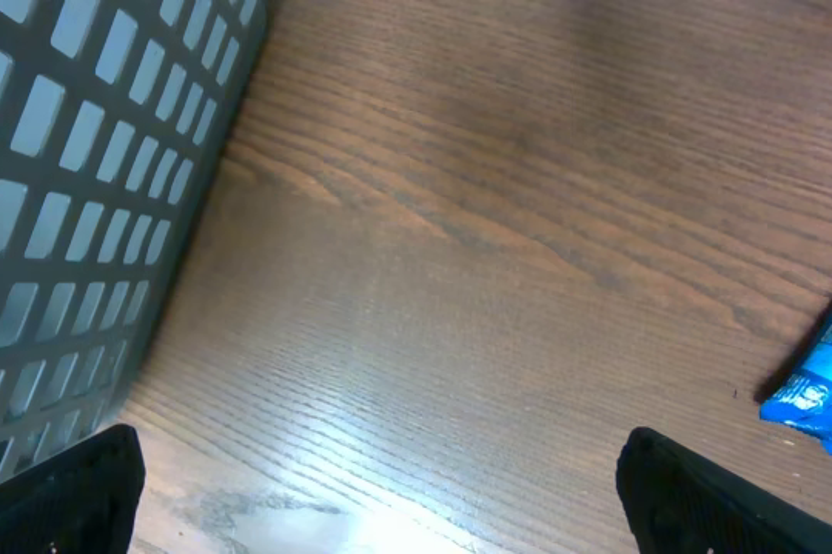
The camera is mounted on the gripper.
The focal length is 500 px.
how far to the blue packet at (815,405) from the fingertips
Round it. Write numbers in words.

Twenty-nine centimetres.

